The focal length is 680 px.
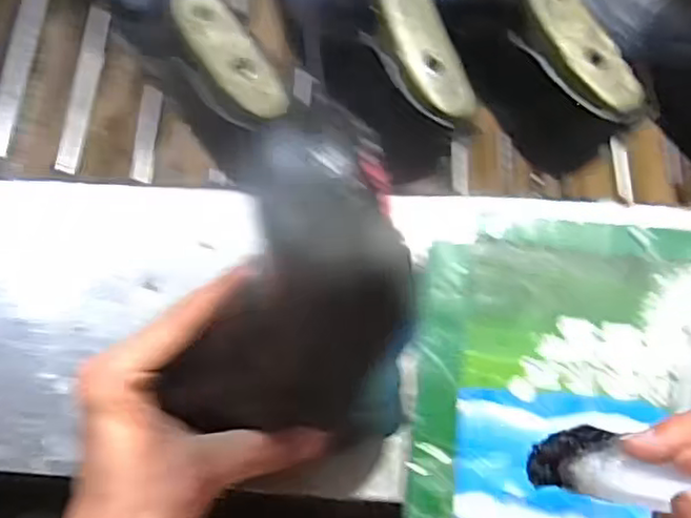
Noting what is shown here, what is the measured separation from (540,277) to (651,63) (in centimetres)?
20.7

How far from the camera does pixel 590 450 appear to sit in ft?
1.049

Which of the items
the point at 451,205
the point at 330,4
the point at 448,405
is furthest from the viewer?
the point at 330,4

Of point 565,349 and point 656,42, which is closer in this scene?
point 565,349

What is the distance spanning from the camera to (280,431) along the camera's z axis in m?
0.338

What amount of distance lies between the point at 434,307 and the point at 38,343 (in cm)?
28.9

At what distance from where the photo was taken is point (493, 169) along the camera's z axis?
1.844 feet

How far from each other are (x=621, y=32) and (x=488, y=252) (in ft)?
0.730

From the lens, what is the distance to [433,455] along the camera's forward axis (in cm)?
44.1

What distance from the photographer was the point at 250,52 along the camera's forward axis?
0.468 meters

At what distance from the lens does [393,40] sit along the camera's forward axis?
18.36 inches

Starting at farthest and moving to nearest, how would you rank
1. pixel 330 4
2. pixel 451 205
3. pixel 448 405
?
1. pixel 330 4
2. pixel 451 205
3. pixel 448 405

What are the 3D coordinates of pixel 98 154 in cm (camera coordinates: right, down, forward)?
(-21.8, -9.3, 58.6)

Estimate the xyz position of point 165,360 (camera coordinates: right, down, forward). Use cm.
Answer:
(-8.8, 4.9, 33.0)

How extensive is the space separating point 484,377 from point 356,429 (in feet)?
0.298

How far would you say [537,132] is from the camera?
54.7 cm

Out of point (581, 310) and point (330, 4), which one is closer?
point (581, 310)

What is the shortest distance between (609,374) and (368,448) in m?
0.166

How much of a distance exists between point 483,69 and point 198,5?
0.226 m

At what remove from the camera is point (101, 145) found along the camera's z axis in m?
0.586

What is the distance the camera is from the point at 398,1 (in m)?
0.477

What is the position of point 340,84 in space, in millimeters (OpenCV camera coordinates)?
(-4, -146, 554)
